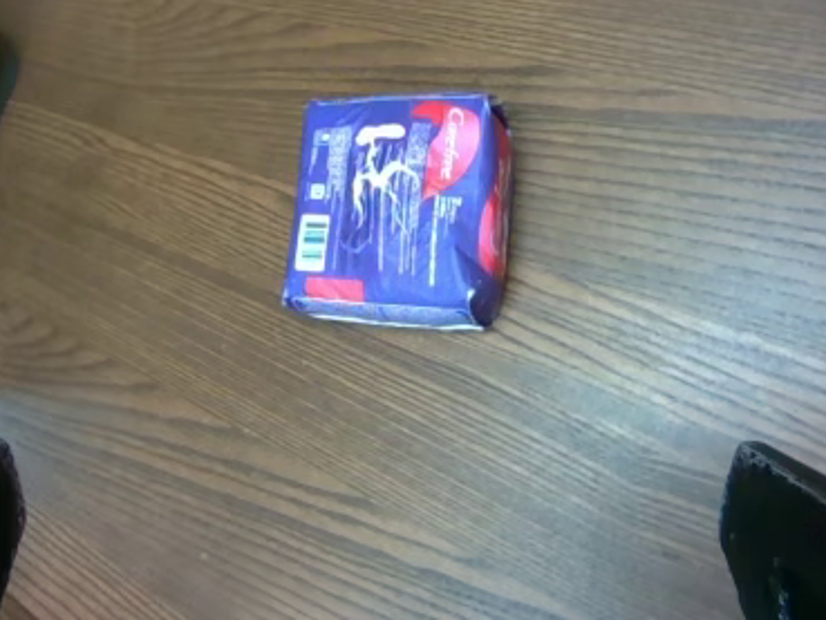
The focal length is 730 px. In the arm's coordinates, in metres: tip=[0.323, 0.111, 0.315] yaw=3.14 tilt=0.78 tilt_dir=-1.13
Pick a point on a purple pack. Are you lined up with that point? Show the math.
Purple pack: pixel (406, 157)
Spot straight below the gripper: (612, 427)
Gap right in the image ~ -0.093 m
Gap up in the image ~ 0.144 m
Image right, in the arm's axes = (cos(yaw), sin(yaw)) = (cos(3.14), sin(3.14)) = (-1.000, 0.002)
Image up, in the arm's axes = (-sin(yaw), cos(yaw)) = (-0.002, -1.000)
Move = gap right * image right + gap up * image up = -0.093 * (-1.000, 0.002) + 0.144 * (-0.002, -1.000) = (0.093, -0.144) m
New position = tip + move = (0.323, 0.111) + (0.093, -0.144) = (0.416, -0.033) m
Distance to move = sqrt(0.093**2 + (-0.144)**2) = 0.171 m
Lined up (within 0.02 m)? 0.171 >= 0.02, so no
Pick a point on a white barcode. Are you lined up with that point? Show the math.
White barcode: pixel (312, 247)
Spot straight below the gripper: (612, 427)
Gap right in the image ~ -0.155 m
Gap up in the image ~ 0.100 m
Image right, in the arm's axes = (cos(yaw), sin(yaw)) = (cos(3.14), sin(3.14)) = (-1.000, 0.002)
Image up, in the arm's axes = (-sin(yaw), cos(yaw)) = (-0.002, -1.000)
Move = gap right * image right + gap up * image up = -0.155 * (-1.000, 0.002) + 0.100 * (-0.002, -1.000) = (0.155, -0.100) m
New position = tip + move = (0.323, 0.111) + (0.155, -0.100) = (0.478, 0.011) m
Distance to move = sqrt(0.155**2 + (-0.100)**2) = 0.184 m
Lined up (within 0.02 m)? 0.184 >= 0.02, so no
